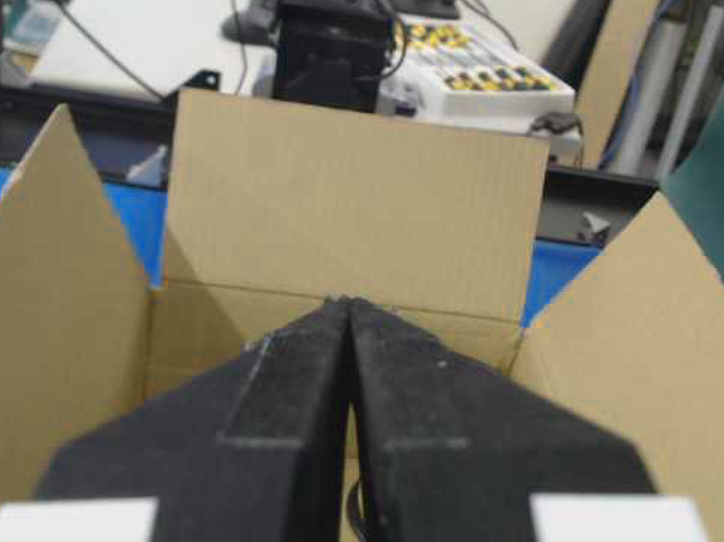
Which is the more faraway one, the spot at column 356, row 176 or the spot at column 428, row 392? spot at column 356, row 176
Please report the distance between the lens and the spot at column 49, row 539. Use centimeters. Just the number. 7.9
When you look at this photo, can you tell me which of the two, the spot at column 654, row 533 or the spot at column 374, row 241, is positioned farther away from the camera that took it? spot at column 374, row 241
Compute the depth of the spot at column 632, row 483 in camera coordinates. Use centimeters. Just the number. 8.5
How far is the spot at column 49, row 539 from the spot at column 428, row 392, in centimeters? Just the number. 4.5
How far is the spot at column 374, row 241 away from the spot at column 654, row 533, in centimeters? Just the number. 41.6
Quick check: how far is the spot at column 356, row 176 from the spot at column 632, row 483, in centimeters? Just the number. 40.2
